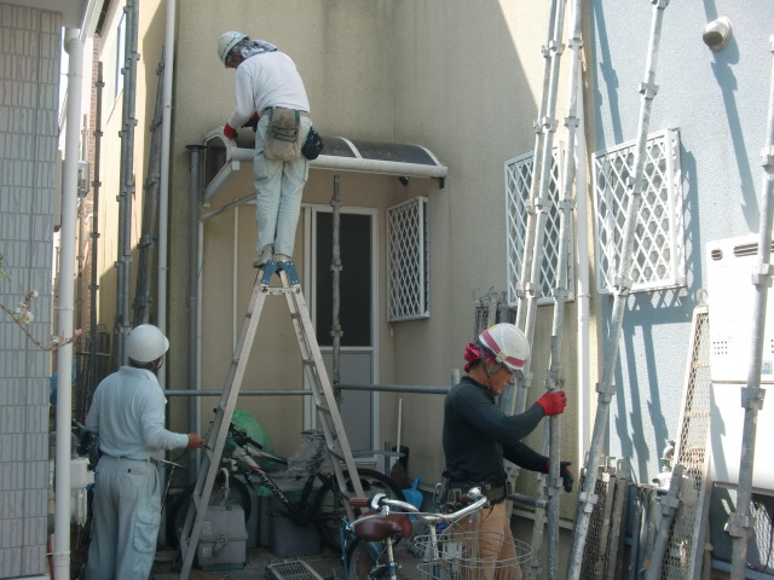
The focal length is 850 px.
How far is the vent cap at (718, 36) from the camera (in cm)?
387.1
